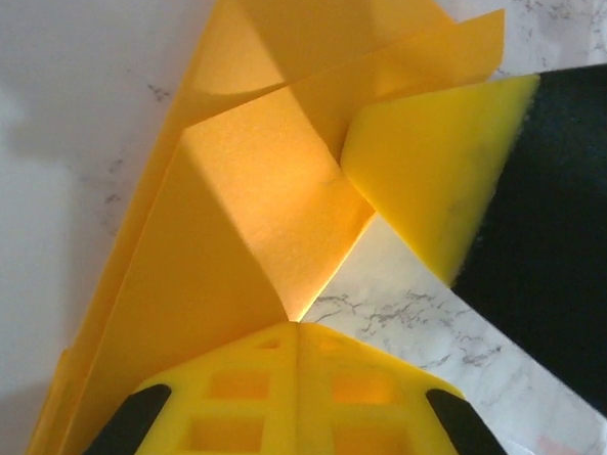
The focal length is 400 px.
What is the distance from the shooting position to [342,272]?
101mm

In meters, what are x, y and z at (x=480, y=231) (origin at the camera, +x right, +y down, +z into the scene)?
(0.028, 0.001, 0.063)

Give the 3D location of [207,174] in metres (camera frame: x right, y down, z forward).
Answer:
(-0.018, -0.010, 0.073)

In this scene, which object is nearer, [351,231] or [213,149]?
[213,149]

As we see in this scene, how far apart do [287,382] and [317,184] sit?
4.2 centimetres

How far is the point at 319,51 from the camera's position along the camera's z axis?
0.083 metres

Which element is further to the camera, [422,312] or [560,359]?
[422,312]

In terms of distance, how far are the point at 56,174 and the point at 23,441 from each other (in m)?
0.043

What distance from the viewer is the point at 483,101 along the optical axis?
61 mm

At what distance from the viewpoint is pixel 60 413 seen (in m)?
0.065

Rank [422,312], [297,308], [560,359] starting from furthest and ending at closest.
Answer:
[422,312]
[297,308]
[560,359]

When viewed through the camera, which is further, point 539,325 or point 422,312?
point 422,312

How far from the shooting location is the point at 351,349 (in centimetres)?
7.7

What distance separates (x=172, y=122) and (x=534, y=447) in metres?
0.244

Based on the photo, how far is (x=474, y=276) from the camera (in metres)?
0.065

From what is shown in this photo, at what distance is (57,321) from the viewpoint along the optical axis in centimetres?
6.3

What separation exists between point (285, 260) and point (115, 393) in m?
0.041

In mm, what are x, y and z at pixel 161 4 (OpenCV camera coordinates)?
(-23, -36, 64)

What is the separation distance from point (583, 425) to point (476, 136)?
0.292 m

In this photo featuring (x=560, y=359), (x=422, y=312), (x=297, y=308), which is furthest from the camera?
(x=422, y=312)

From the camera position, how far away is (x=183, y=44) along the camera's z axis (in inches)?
2.64

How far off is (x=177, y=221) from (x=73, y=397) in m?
0.034

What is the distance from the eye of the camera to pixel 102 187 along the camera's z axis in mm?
63
